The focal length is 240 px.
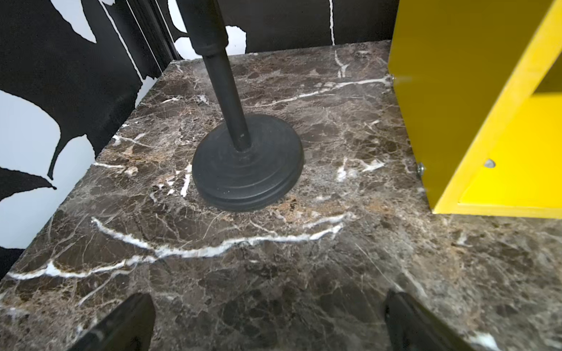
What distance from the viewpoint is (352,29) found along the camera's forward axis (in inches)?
14.65

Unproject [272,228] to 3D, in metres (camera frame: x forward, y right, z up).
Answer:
(0.192, -0.007, -0.038)

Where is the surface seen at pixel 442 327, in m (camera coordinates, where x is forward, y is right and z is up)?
(0.076, 0.048, -0.042)

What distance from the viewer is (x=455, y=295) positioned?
0.151 meters

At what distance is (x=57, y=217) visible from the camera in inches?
8.88

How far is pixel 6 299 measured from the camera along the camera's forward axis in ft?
0.593

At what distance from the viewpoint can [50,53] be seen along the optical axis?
25.0cm

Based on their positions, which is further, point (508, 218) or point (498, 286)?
point (508, 218)

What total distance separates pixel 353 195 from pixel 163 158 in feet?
0.648

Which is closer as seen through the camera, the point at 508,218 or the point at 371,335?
the point at 371,335

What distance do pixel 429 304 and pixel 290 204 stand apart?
0.107m

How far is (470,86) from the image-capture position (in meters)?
0.137

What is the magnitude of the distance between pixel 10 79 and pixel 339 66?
0.362 m

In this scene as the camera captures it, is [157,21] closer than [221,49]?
No

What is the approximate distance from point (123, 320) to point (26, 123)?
0.278 m

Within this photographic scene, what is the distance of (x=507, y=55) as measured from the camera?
0.358 feet

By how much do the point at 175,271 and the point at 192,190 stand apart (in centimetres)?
7.1

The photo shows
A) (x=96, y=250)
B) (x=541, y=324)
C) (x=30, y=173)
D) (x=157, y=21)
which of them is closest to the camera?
(x=541, y=324)

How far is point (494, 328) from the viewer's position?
0.458ft

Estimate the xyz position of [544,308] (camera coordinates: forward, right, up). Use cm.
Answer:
(14.3, 14.4, -6.8)

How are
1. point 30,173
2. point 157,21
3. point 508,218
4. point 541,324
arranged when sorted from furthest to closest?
point 157,21 > point 30,173 > point 508,218 > point 541,324

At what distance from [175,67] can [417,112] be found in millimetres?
365

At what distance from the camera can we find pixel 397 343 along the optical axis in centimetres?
9.7
